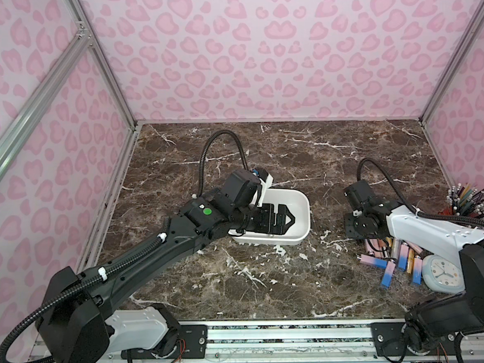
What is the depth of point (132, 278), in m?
0.448
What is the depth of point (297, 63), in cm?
108.8
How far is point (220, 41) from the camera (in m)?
1.021
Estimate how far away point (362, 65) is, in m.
1.096
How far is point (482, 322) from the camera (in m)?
0.464
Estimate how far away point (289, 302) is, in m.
0.814
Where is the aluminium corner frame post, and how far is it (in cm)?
(86, 25), 93.2 cm
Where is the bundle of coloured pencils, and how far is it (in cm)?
(466, 193), 85.5 cm
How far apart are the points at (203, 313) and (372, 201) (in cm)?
51.4
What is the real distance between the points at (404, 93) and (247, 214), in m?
0.865
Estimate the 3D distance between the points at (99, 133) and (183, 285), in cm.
59.8
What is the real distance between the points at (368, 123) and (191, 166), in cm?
71.7
